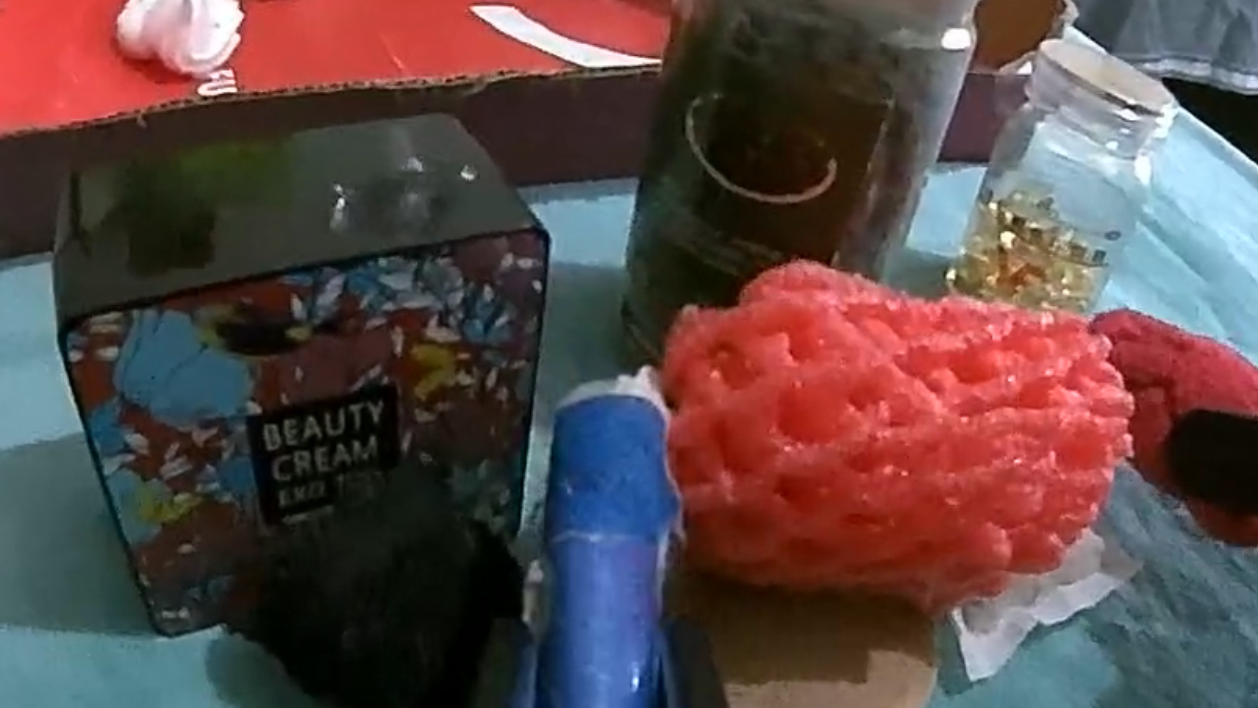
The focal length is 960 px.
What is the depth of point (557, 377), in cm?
20.9
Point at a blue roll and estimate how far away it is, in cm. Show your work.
Pixel: (613, 507)
Opposite edges: (536, 667), (661, 675)
Size in pixels = √((661 − 536)² + (675 − 667)²) = 125 px
Physical size ≈ 1.4 cm
Distance from the camera = focal length × physical size / size in pixels = 960 × 1.4 / 125 = 10.8 cm
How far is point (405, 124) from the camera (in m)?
0.150
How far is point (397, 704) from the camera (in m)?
0.125
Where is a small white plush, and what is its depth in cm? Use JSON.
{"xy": [180, 27], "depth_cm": 27.8}
